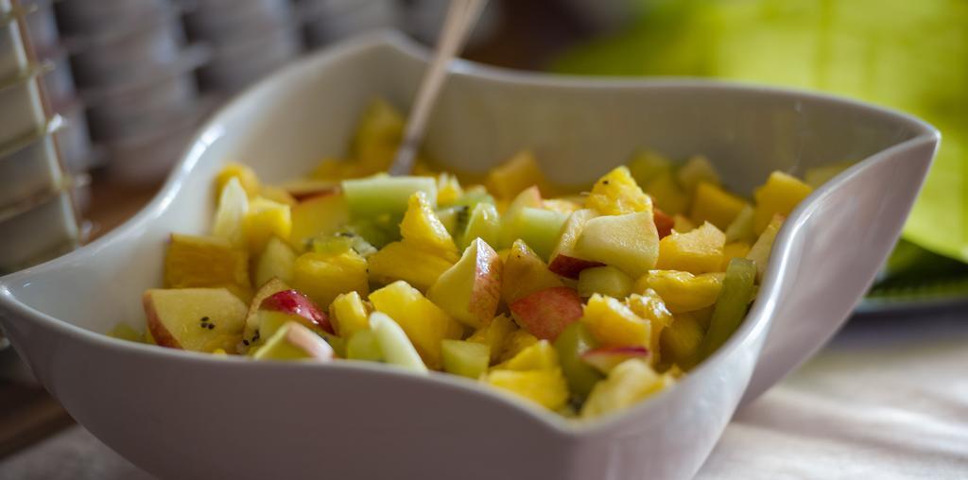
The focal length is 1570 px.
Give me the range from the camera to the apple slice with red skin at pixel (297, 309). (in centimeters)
Approximately 48 centimeters.
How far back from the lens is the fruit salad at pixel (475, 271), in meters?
Approximately 0.48 meters.
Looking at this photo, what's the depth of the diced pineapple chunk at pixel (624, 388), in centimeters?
Approximately 42 centimeters.
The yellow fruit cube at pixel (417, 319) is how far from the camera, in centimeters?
Approximately 48 centimeters.
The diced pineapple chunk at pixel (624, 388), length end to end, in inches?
Approximately 1 inch.
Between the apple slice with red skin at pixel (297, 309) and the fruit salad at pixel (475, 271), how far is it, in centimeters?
Approximately 6 centimeters.
